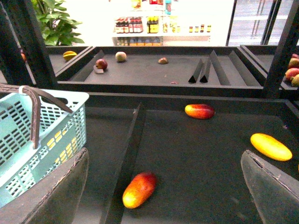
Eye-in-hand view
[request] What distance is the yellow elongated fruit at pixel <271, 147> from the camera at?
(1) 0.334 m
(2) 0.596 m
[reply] 2
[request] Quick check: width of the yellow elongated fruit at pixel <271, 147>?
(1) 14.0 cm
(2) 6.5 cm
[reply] 2
